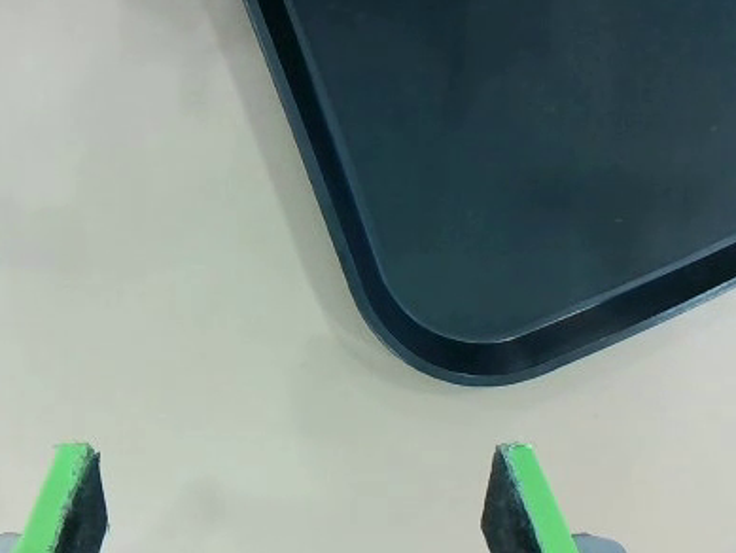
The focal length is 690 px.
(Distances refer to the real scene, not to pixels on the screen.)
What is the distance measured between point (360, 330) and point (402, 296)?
0.069ft

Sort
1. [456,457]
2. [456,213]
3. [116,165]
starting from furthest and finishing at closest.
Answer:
[456,457], [456,213], [116,165]

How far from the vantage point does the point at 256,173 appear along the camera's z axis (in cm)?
24.7

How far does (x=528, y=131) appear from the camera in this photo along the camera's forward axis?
0.843 feet

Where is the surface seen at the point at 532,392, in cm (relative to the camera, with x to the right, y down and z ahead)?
(7.0, 4.9, 28.2)

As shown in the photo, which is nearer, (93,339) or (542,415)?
(93,339)

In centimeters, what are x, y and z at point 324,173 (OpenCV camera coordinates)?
(-1.5, -3.6, 23.8)

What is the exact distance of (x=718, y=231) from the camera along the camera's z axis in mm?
279

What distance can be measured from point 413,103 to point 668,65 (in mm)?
114

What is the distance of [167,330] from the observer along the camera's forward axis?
25.2cm

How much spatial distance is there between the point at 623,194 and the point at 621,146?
0.019 metres

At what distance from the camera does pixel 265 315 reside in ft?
0.844

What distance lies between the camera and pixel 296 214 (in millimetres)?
252

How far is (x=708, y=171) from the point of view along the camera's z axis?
0.273m

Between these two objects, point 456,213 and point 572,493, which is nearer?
point 456,213

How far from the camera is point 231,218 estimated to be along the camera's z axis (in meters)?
0.248

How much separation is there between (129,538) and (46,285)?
11.5 cm

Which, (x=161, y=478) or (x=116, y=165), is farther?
(x=161, y=478)

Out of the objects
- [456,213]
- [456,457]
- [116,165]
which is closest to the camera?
[116,165]

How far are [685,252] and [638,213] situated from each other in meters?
0.031

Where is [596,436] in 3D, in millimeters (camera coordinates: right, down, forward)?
(104, 71, 291)

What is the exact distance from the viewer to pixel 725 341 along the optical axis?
0.294 metres

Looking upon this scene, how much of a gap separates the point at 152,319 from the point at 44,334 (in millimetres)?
44
